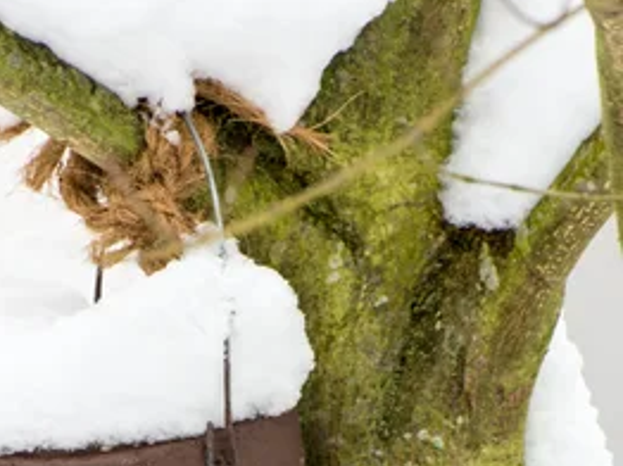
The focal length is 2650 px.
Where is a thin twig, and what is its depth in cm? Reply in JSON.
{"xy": [393, 143], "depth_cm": 127.4}
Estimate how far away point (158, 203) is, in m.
1.491
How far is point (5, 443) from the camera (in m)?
1.499
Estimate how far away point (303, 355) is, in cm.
149.4
